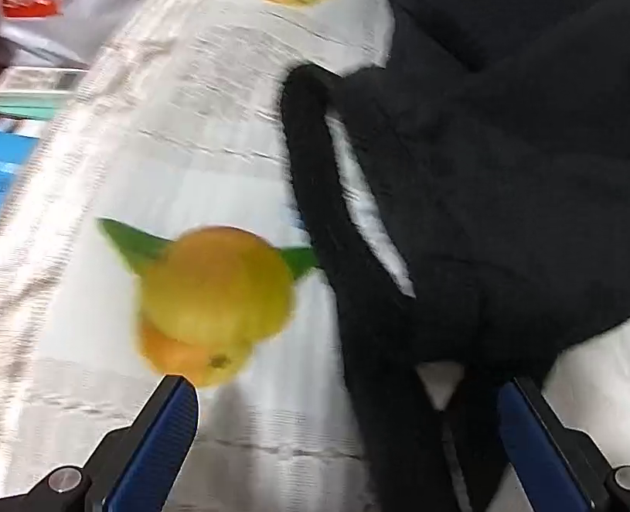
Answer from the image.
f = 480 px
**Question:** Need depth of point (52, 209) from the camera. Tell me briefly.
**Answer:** About 16.3 centimetres from the camera.

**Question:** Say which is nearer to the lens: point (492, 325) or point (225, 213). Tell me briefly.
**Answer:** Closer: point (492, 325)

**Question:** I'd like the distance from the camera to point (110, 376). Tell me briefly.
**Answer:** 13.2 centimetres or so.

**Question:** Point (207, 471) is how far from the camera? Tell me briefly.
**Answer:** Depth: 12.3 centimetres.

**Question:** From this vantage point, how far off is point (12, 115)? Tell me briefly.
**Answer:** 39.1 centimetres, roughly.

